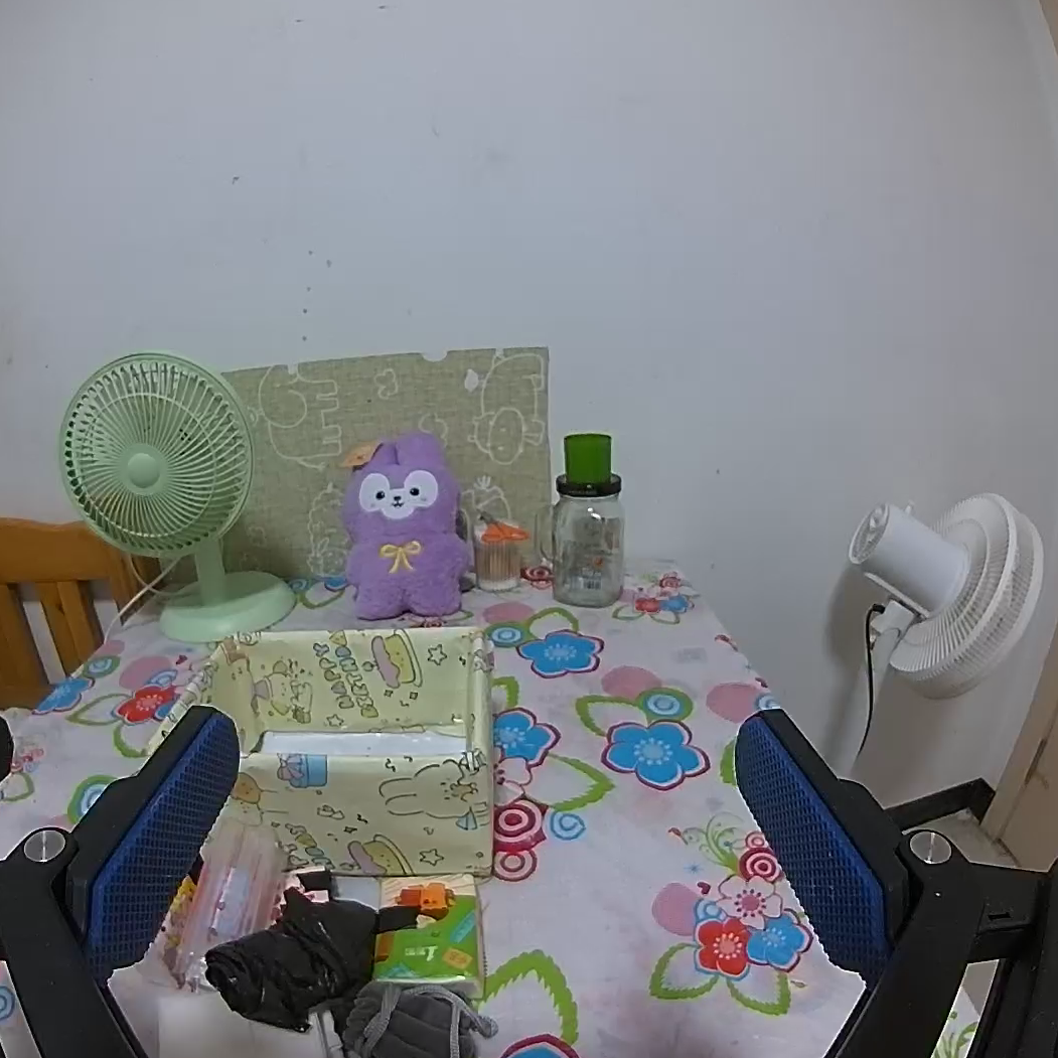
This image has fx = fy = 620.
Someone facing the camera is told to glance toward the green desk fan. With 12 o'clock straight ahead, should they glance nearer 9 o'clock or 3 o'clock?
a: 3 o'clock
b: 9 o'clock

a

After rotating the photo 90 degrees counterclockwise, is the purple plush toy lower or higher than the green desk fan?
a: lower
b: higher

b

If this photo were printed on thin paper and viewed from the front, which side would the yellow patterned fabric box @ (x=364, y=732) be on, left or right?
a: left
b: right

a

